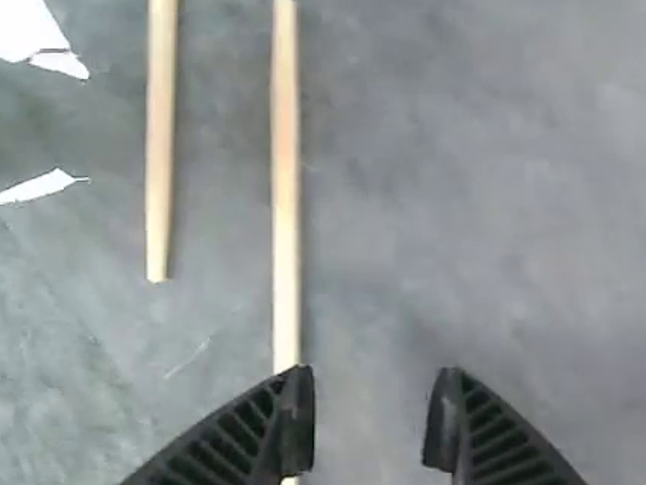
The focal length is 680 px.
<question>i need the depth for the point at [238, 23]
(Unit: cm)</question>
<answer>15.7 cm.</answer>
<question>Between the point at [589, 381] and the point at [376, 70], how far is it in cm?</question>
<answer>9.1 cm.</answer>
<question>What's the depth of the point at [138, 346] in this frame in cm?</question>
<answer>16.8 cm.</answer>
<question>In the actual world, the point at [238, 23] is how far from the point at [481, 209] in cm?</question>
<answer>6.9 cm.</answer>
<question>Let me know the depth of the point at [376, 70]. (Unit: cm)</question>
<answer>15.7 cm.</answer>
